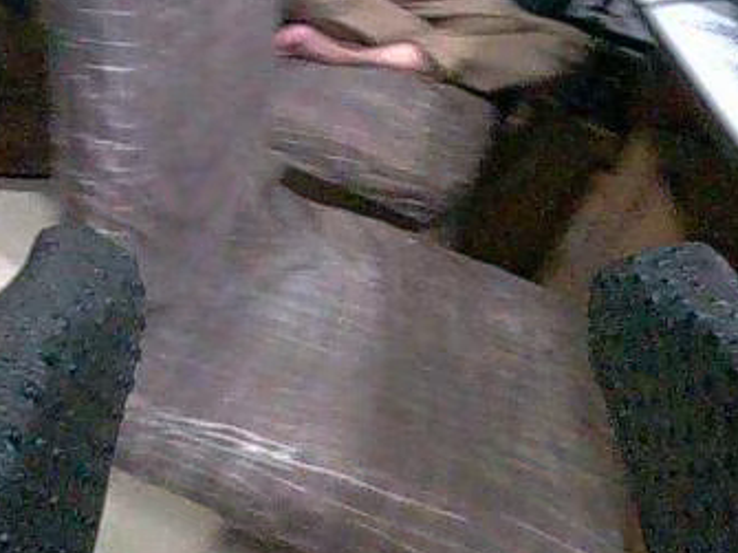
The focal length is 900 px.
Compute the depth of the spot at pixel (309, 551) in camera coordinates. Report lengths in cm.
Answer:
~60.8 centimeters.
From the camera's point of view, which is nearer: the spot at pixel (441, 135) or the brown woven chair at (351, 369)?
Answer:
The brown woven chair at (351, 369).
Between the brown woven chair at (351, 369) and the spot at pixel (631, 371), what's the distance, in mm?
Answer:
~582 millimeters.
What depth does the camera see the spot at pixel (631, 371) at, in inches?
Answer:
~3.9 inches.
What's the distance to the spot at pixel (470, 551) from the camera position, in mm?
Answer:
~592 millimeters.
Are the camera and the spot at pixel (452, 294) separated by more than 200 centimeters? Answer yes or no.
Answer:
No.
